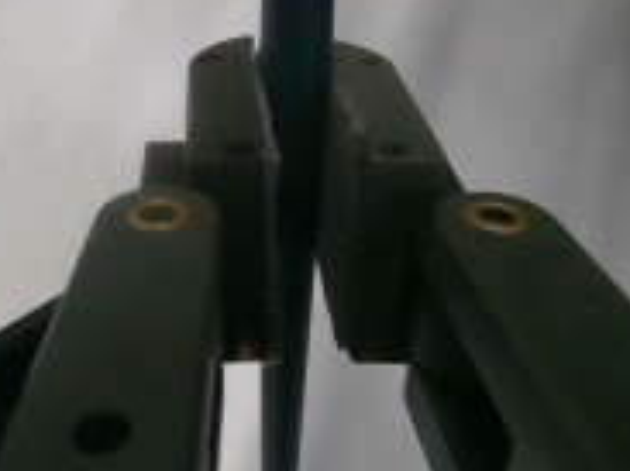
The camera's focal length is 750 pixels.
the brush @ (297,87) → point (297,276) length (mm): 27
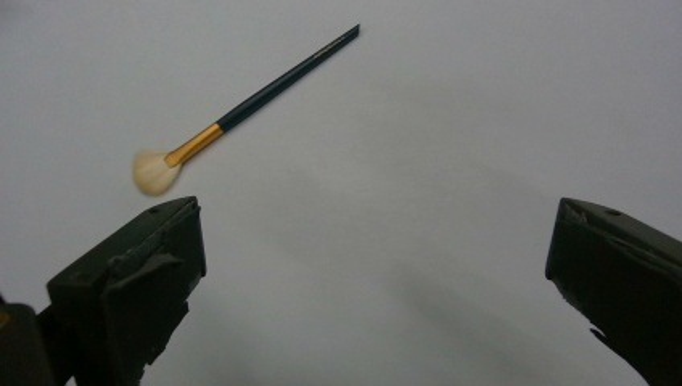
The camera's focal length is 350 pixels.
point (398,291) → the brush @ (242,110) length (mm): 135
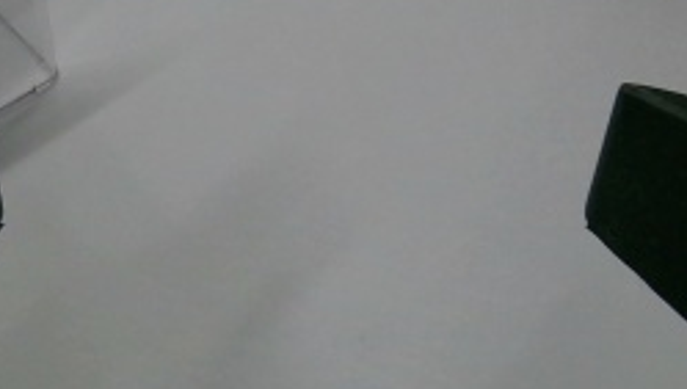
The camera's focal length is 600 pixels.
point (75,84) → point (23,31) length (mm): 34
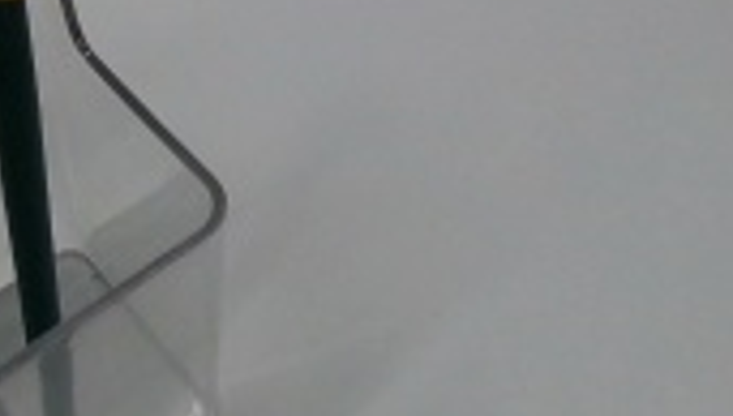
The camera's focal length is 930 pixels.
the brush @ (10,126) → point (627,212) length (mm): 170
